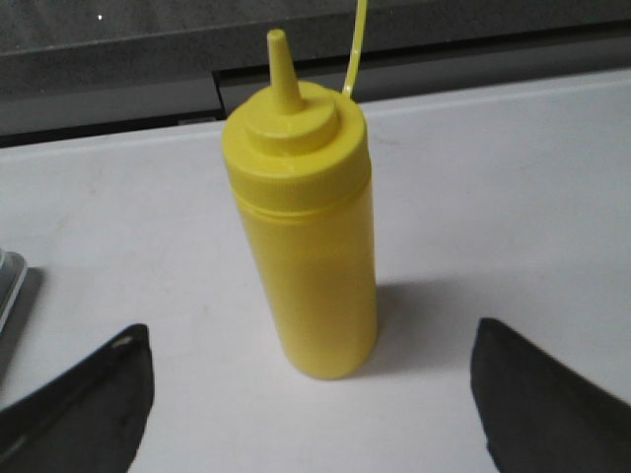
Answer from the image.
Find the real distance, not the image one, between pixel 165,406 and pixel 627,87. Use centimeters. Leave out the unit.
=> 47.6
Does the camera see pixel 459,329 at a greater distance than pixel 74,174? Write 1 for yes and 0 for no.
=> 0
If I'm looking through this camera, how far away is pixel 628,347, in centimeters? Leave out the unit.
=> 28.8
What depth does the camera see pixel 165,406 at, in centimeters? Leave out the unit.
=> 29.6
